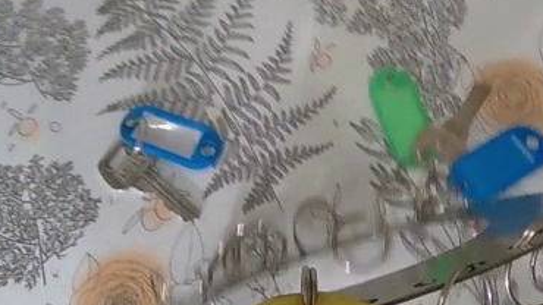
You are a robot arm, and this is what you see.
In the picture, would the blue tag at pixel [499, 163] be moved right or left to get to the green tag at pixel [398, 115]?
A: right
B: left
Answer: B
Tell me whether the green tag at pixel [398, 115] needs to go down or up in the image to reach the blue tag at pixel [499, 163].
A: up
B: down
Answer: B
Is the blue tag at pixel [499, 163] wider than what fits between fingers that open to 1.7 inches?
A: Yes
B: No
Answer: B
